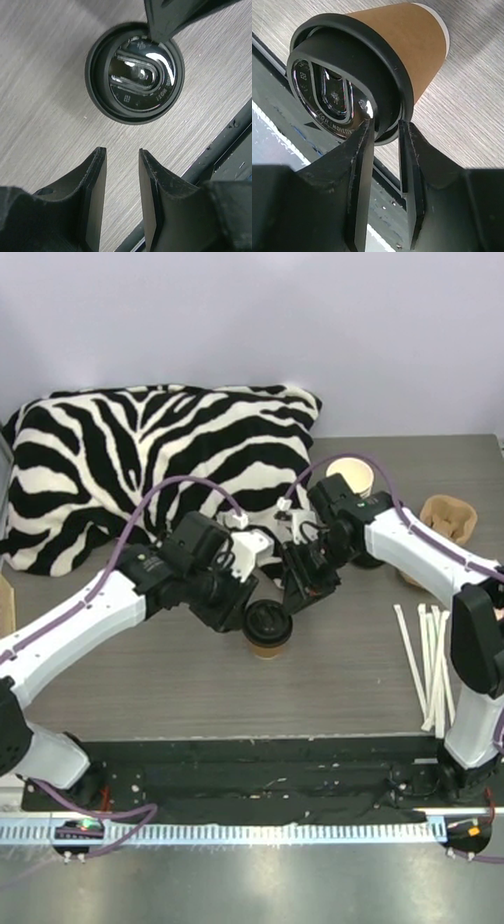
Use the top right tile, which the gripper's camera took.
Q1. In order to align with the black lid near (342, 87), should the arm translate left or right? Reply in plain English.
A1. I'd say left.

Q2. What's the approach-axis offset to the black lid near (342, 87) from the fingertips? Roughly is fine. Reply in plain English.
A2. Around 0.02m to go.

